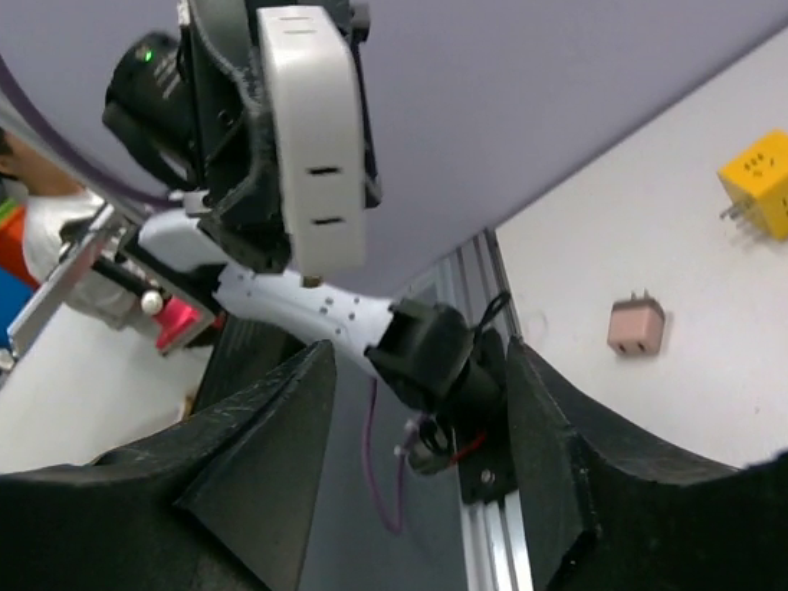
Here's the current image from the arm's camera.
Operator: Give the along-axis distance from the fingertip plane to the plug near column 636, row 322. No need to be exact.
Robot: Approximately 21 cm.
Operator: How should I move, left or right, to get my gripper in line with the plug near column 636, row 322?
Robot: I'd say right.
